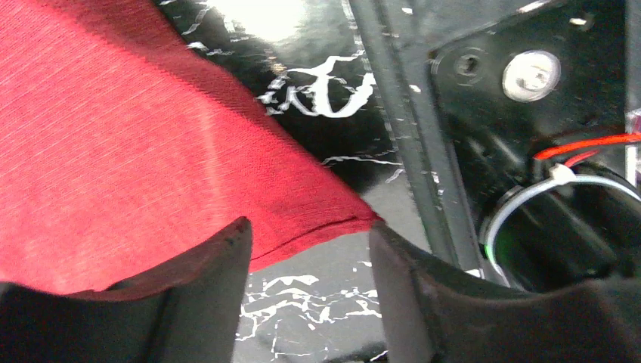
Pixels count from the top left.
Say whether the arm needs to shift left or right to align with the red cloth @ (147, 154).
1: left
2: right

1: left

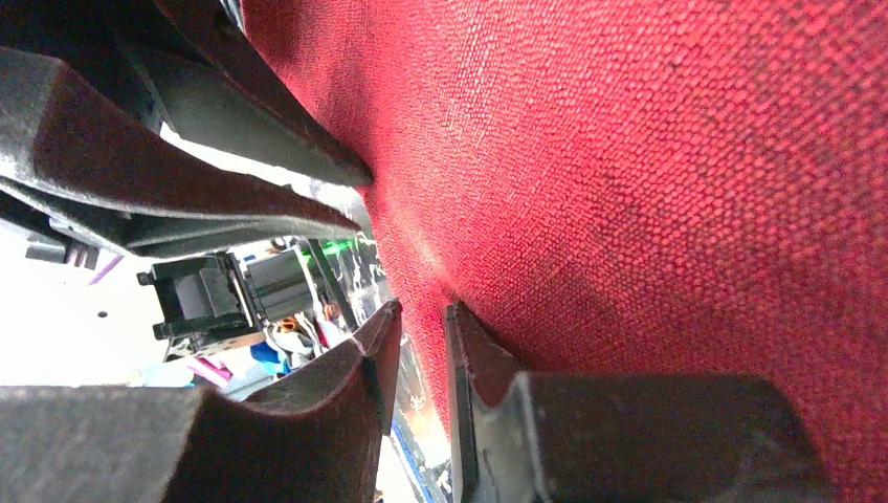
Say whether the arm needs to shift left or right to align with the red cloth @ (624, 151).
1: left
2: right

2: right

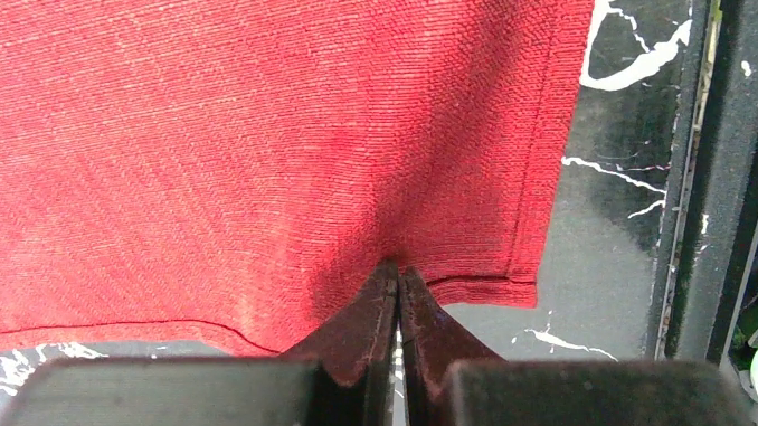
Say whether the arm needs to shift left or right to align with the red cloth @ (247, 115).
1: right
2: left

2: left

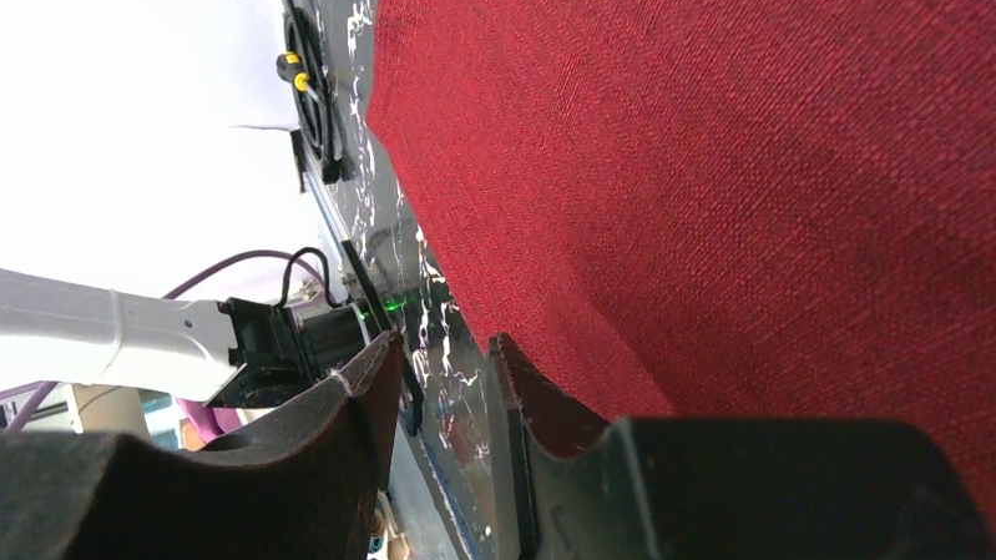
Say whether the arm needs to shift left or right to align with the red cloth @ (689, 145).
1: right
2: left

1: right

